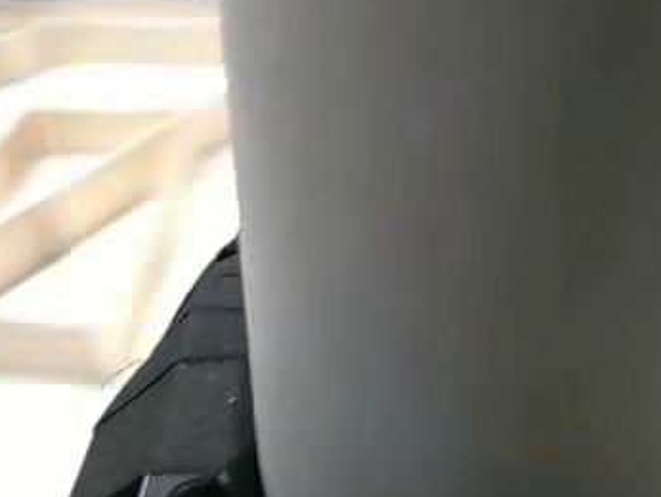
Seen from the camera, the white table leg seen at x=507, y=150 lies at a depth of 1.8 in.
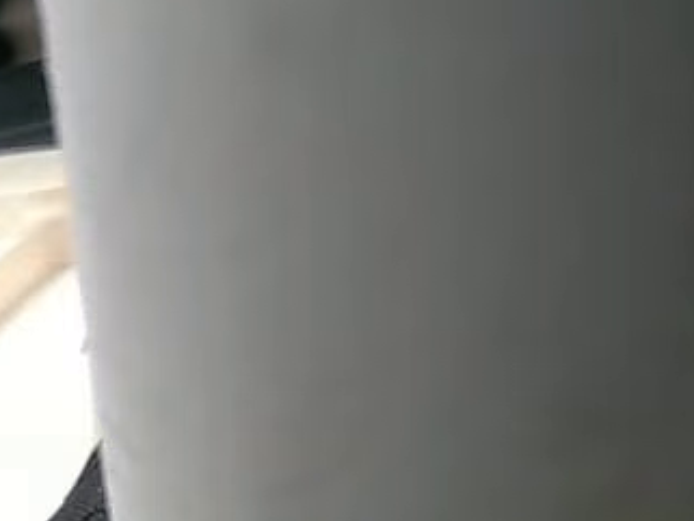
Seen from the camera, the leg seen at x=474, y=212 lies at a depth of 1.7 in.
